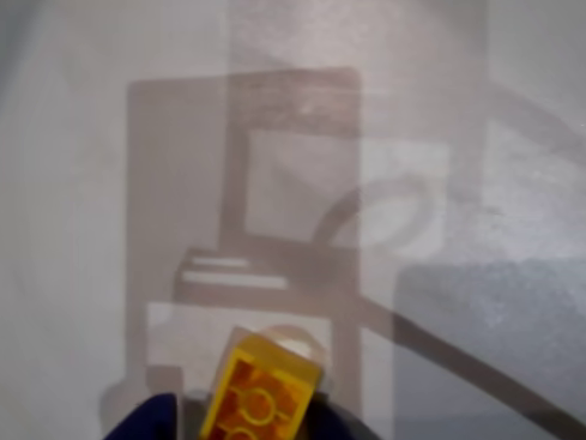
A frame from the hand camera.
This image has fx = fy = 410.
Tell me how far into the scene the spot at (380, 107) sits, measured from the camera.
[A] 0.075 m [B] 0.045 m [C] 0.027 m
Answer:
[A] 0.075 m
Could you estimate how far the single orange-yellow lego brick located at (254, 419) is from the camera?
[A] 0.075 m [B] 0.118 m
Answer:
[A] 0.075 m
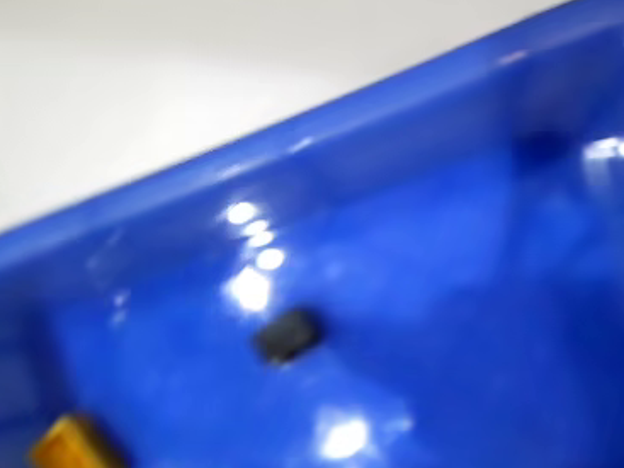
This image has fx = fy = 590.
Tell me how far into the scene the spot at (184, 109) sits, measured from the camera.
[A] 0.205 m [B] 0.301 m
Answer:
[A] 0.205 m
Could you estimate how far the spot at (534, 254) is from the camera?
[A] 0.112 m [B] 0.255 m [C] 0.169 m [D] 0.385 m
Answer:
[C] 0.169 m
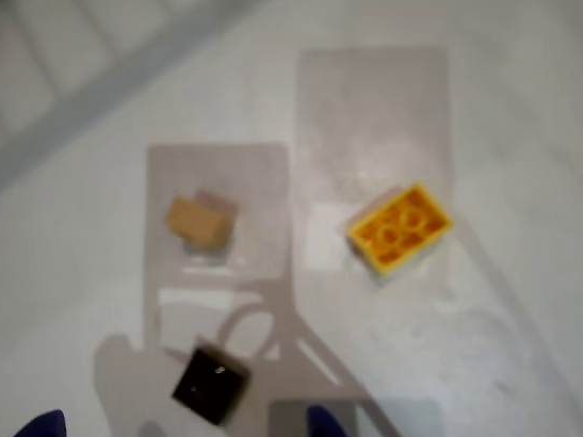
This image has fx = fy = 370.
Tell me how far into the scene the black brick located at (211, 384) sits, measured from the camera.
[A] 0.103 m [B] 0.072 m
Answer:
[A] 0.103 m
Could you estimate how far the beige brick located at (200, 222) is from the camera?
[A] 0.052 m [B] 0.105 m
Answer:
[B] 0.105 m
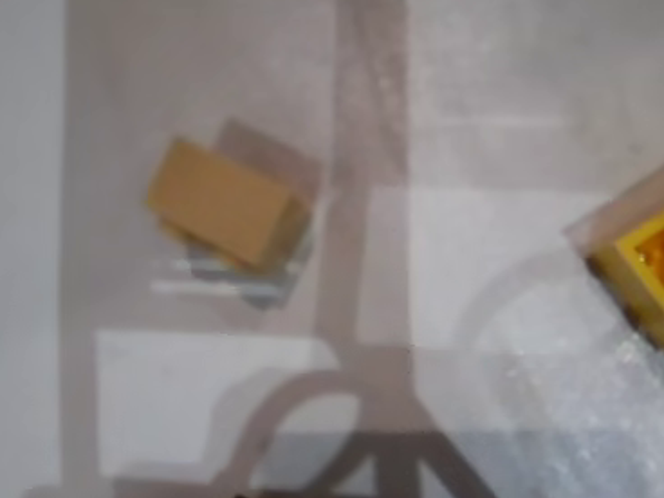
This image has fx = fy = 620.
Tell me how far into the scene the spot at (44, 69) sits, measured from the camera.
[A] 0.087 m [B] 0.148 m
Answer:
[A] 0.087 m
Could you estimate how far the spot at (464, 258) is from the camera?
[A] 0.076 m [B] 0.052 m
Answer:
[A] 0.076 m
